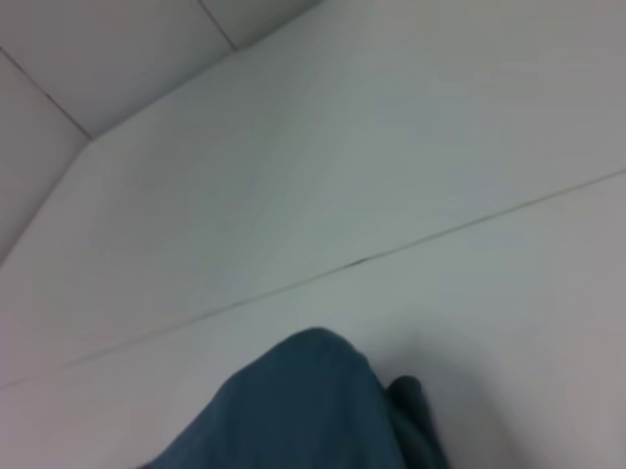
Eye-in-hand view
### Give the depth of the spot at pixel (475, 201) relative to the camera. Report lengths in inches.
~15 in.

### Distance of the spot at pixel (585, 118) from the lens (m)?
~0.37 m.

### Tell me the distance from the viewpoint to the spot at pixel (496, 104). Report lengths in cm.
~44 cm.

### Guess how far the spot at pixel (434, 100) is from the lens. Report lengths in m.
~0.49 m.

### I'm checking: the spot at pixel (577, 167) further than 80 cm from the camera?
No.

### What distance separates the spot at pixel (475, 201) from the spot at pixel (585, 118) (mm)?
~83 mm.

